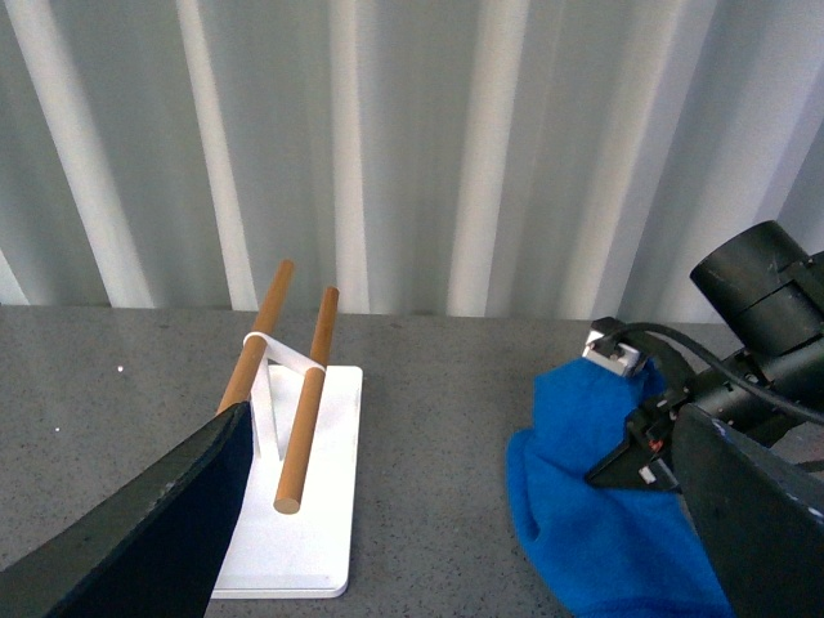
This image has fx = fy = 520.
fingertip distance (the towel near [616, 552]): 32.3 centimetres.
